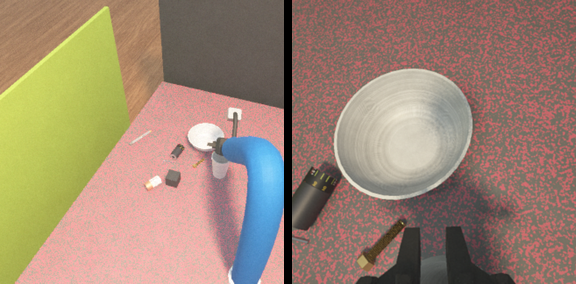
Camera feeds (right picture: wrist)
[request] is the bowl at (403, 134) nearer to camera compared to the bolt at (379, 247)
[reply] No
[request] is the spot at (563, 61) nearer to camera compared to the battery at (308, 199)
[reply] No
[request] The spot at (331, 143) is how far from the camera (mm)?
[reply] 315 mm
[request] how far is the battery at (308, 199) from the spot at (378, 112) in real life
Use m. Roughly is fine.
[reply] 0.12 m
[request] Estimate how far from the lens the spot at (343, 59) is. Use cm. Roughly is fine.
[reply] 37 cm
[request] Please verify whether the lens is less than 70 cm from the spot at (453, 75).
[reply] Yes
